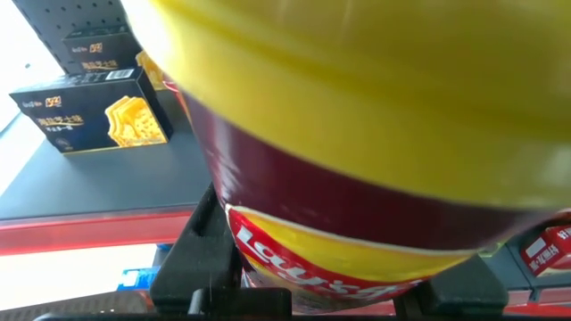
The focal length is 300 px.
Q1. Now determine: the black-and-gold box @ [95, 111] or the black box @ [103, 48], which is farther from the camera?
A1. black box

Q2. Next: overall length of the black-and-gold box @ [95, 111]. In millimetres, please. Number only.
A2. 155

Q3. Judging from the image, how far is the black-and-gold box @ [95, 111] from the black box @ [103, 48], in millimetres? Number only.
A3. 135

